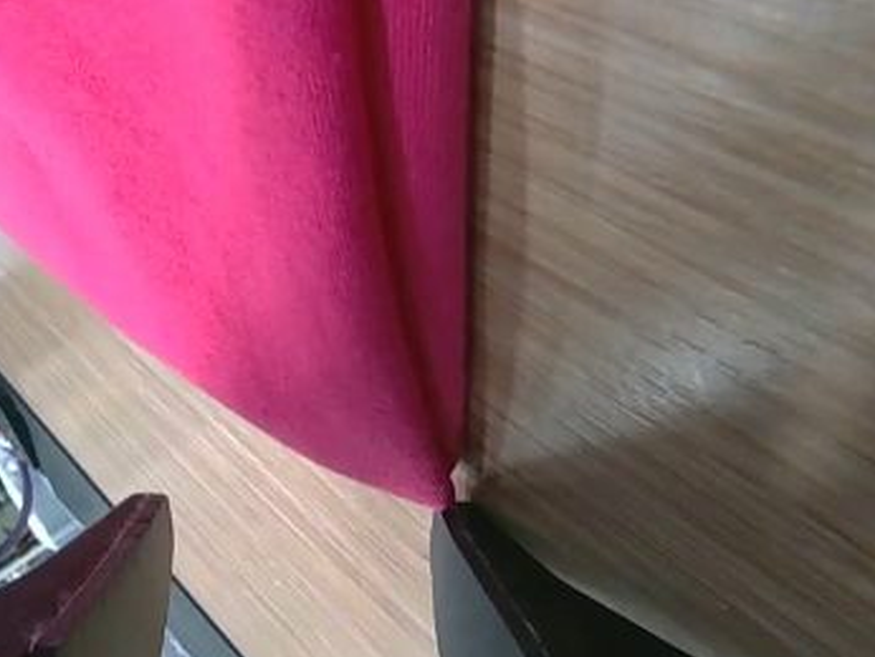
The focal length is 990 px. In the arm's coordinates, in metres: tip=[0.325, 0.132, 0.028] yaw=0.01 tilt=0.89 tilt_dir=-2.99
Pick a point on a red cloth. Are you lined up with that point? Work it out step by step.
Red cloth: pixel (163, 18)
Where the gripper would land if lowered vertically: (333, 488)
Gap right in the image ≈ -0.025 m
Gap up in the image ≈ 0.071 m
Image right, in the arm's axes = (cos(yaw), sin(yaw)) = (cos(0.01), sin(0.01)) = (1.000, 0.010)
Image up, in the arm's axes = (-sin(yaw), cos(yaw)) = (-0.010, 1.000)
Move = gap right × image right + gap up × image up = -0.025 × (1.000, 0.010) + 0.071 × (-0.010, 1.000) = (-0.026, 0.071) m
New position = tip + move = (0.325, 0.132) + (-0.026, 0.071) = (0.299, 0.203) m
Distance to move = √((-0.026)² + 0.071²) = 0.076 m
Lined up (within 0.02 m)? 0.076 ≥ 0.02, so no
